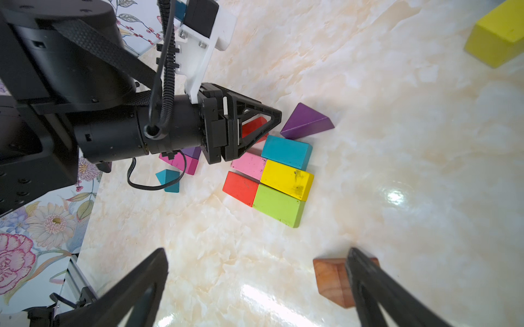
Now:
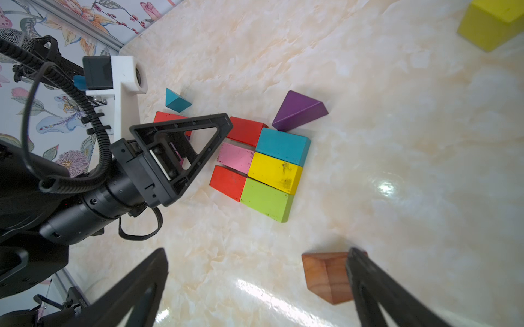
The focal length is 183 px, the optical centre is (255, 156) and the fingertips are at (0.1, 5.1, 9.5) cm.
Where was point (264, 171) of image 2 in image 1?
[276, 178]
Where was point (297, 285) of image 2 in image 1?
[308, 289]
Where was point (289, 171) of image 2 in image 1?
[301, 178]
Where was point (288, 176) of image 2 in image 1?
[300, 183]
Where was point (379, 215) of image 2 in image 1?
[390, 223]
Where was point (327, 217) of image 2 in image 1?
[338, 224]
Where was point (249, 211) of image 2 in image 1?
[261, 216]
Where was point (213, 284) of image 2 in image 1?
[224, 286]
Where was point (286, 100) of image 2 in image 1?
[295, 112]
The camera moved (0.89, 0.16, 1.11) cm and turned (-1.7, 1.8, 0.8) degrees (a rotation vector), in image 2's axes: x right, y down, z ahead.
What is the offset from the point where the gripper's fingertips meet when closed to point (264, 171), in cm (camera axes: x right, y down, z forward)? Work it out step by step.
In image 1: (276, 178)
Lens distortion: small
Without the rotation = (276, 178) rotated by (1.7, -1.8, -0.8) degrees = (270, 172)
Shift in x = 270 - 264 = 6 px, too small to triangulate
Estimated depth ~ 21.8 cm
Right of the camera ~ 1.0 cm
Down from the camera ~ 1.6 cm
From the fingertips = (right, down, depth) - fingertips = (1.0, 1.6, 21.8) - (0.1, 5.1, 9.5) = (0.9, -3.5, 12.3) cm
Would the fingertips close on that exact spot? no
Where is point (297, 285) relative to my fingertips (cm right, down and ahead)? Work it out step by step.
In image 1: (308, 289)
Lens distortion: small
Without the rotation = (308, 289) rotated by (1.7, -1.8, -0.8) degrees = (303, 279)
Shift in x = 303 - 297 = 6 px, too small to triangulate
Estimated depth ~ 18.7 cm
Right of the camera ~ 4.2 cm
Down from the camera ~ 12.3 cm
From the fingertips = (right, down, depth) - fingertips = (4.2, 12.3, 18.7) - (0.1, 5.1, 9.5) = (4.1, 7.2, 9.2) cm
Would the fingertips close on that exact spot? no
